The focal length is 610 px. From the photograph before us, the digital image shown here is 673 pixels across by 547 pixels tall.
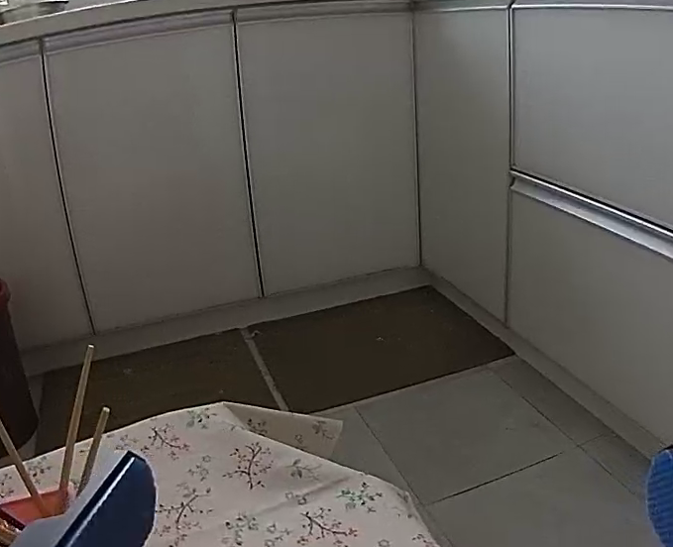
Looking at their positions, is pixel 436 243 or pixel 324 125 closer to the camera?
pixel 324 125

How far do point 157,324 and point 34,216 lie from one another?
37.8 cm

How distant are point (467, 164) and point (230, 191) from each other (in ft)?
1.657

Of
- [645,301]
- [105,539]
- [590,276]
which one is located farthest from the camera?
[590,276]

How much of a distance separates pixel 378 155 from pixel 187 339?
62.0 cm

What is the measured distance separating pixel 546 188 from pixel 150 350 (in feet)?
3.115

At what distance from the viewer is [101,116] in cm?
115.6

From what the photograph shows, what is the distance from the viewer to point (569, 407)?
1.062 metres

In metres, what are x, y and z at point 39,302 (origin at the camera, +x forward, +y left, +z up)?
(1.244, 0.662, -0.061)

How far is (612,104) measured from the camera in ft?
2.545

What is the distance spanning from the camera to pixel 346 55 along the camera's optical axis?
128.0cm

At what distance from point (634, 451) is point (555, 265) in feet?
1.157

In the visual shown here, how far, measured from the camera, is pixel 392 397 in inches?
45.53

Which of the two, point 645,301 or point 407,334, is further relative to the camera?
point 407,334

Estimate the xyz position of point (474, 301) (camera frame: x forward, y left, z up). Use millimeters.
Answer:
(1386, -316, -65)

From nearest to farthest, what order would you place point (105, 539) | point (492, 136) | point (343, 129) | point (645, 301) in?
1. point (105, 539)
2. point (645, 301)
3. point (492, 136)
4. point (343, 129)

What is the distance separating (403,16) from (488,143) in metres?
0.396

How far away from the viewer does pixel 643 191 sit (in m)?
0.755

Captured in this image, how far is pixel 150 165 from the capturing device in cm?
122.8

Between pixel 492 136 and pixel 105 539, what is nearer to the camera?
pixel 105 539

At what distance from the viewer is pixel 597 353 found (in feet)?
3.033

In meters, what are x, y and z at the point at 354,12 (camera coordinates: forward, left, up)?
(1.246, -0.029, 0.567)

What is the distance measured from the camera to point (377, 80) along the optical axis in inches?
51.99
